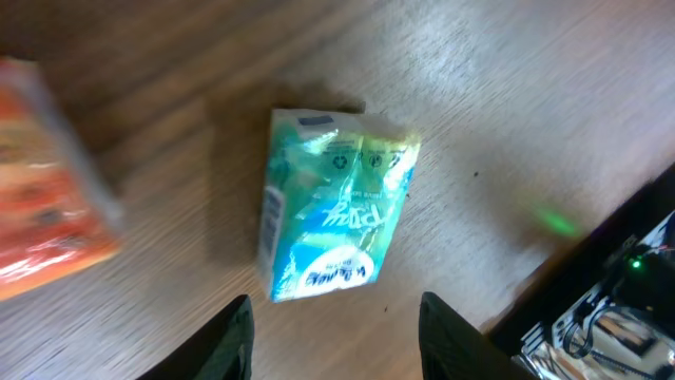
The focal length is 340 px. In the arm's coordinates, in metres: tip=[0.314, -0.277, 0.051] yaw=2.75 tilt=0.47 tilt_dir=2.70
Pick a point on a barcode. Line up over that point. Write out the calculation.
Barcode: pixel (272, 201)
Going straight down, the gripper lands at: (292, 246)
Offset right in the picture ~ -0.002 m
Offset up in the picture ~ 0.012 m
Picture right, in the arm's axes = (cos(yaw), sin(yaw)) = (cos(2.75), sin(2.75)) = (-0.924, 0.382)
Picture up, in the arm's axes = (-sin(yaw), cos(yaw)) = (-0.382, -0.924)
Move = offset right * picture right + offset up * picture up = -0.002 * (-0.924, 0.382) + 0.012 * (-0.382, -0.924) = (-0.003, -0.012) m
Goal = tip + move = (0.314, -0.277) + (-0.003, -0.012) = (0.311, -0.289) m
Distance to move = sqrt((-0.003)**2 + (-0.012)**2) = 0.012 m
Lined up already (within 0.02 m)? 0.012 < 0.02, so yes
